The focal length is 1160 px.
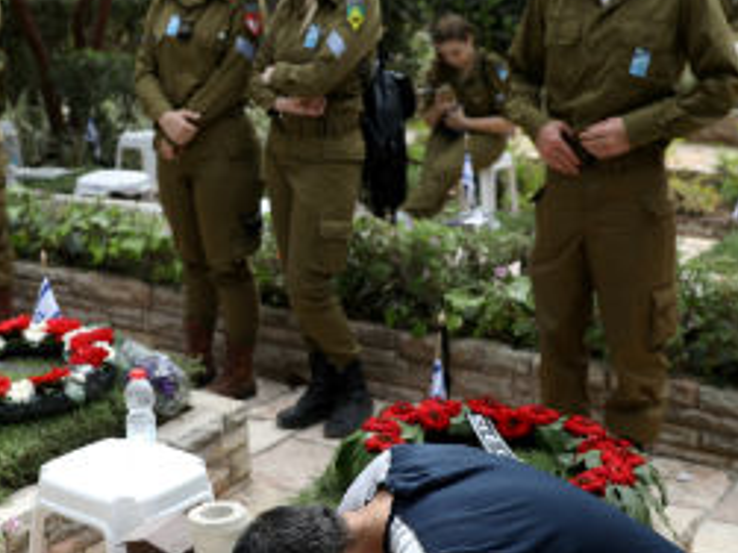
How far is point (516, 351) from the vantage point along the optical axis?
15.3ft

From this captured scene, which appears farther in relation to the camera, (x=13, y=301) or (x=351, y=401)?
(x=13, y=301)

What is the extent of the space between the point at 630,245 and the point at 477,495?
1.84 metres

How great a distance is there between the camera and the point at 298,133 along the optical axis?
14.3 ft

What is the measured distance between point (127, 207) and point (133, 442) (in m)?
3.06

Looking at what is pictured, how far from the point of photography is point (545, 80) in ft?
12.7

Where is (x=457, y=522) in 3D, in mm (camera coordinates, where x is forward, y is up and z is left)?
(1879, -396, -139)

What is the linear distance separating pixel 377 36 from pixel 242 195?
0.85m

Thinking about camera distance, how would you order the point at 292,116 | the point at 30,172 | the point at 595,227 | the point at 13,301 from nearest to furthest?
the point at 595,227, the point at 292,116, the point at 13,301, the point at 30,172

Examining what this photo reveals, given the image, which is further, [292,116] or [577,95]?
[292,116]

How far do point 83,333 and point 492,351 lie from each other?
1.62 metres

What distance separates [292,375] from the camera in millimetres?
5169

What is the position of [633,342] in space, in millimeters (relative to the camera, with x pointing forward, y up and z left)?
(3739, -210, -821)

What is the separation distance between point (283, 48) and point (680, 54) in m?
1.46

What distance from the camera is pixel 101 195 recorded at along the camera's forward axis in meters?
7.46

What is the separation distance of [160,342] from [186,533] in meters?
2.66

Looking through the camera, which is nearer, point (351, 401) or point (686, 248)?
point (351, 401)

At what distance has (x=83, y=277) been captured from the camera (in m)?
5.82

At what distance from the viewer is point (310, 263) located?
14.6ft

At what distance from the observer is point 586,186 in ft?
12.0

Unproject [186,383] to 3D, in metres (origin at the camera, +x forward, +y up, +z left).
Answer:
(4.19, -0.39, 0.67)

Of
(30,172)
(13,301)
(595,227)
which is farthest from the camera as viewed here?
(30,172)

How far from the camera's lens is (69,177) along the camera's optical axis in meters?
8.73
